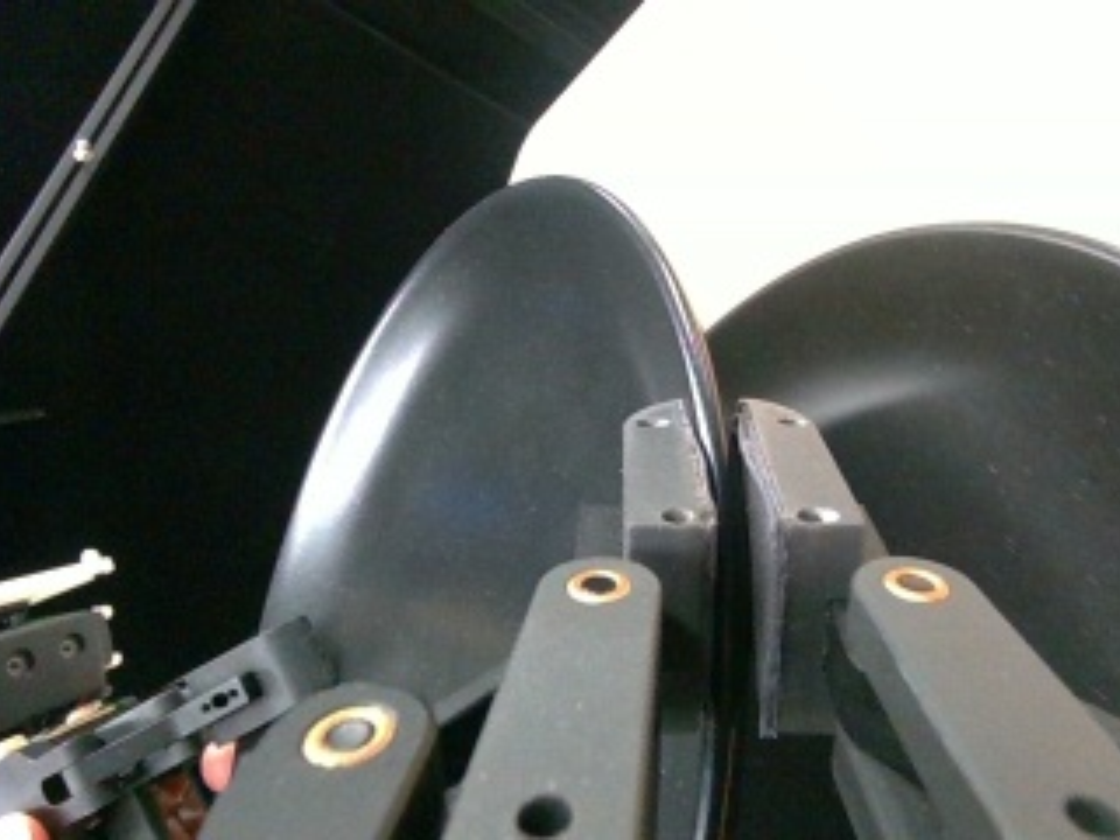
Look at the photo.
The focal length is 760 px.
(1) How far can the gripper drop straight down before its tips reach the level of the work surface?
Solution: Roughly 82 millimeters
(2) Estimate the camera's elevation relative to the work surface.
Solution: Roughly 147 millimeters
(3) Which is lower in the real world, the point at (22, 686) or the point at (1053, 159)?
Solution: The point at (1053, 159)
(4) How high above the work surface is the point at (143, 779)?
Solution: Roughly 118 millimeters
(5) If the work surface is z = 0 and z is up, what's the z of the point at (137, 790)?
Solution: Roughly 118 millimeters
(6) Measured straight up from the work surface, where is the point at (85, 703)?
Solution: Roughly 136 millimeters
